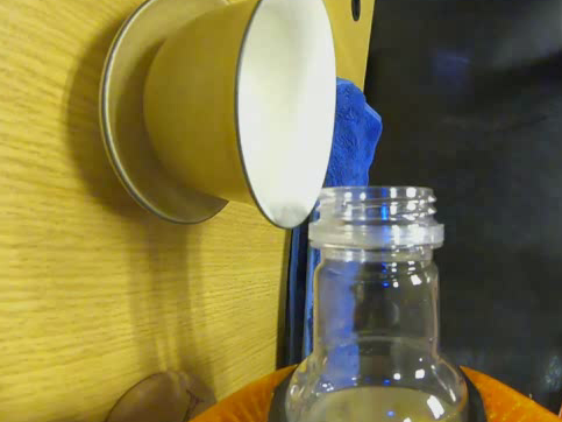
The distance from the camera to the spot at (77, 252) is 115 millimetres.
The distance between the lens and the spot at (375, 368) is 98 millimetres.
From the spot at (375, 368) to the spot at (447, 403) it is 27 millimetres.
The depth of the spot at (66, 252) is 110 millimetres.
